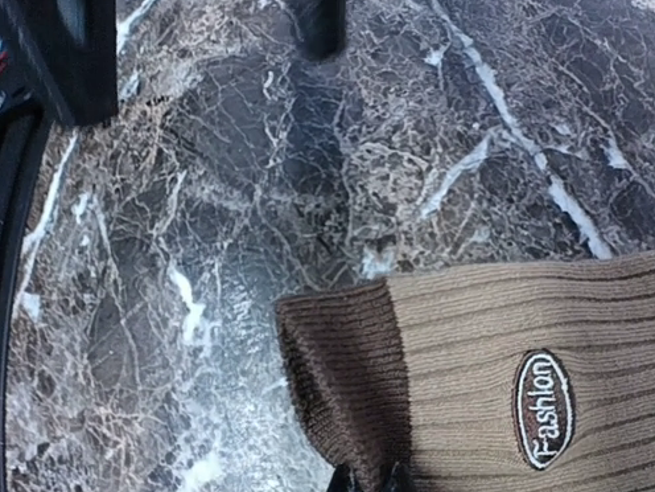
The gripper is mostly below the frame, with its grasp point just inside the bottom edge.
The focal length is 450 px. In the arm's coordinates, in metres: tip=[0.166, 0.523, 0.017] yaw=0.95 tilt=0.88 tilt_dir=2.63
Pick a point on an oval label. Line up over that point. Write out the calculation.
Oval label: at (543, 404)
Going straight down, the gripper lands at: (372, 483)
Error right in the image ≈ 0.039 m
Error up in the image ≈ 0.016 m
Image right, in the arm's axes = (cos(yaw), sin(yaw)) = (cos(0.95), sin(0.95)) = (0.582, 0.813)
Image up, in the arm's axes = (-sin(yaw), cos(yaw)) = (-0.813, 0.582)
Move = error right × image right + error up × image up = 0.039 × (0.582, 0.813) + 0.016 × (-0.813, 0.582) = (0.010, 0.041) m
Target = tip + move = (0.166, 0.523) + (0.010, 0.041) = (0.176, 0.564) m
Length of the move = √(0.010² + 0.041²) = 0.042 m
Lined up before moving (within 0.02 m)? 0.042 ≥ 0.02, so no
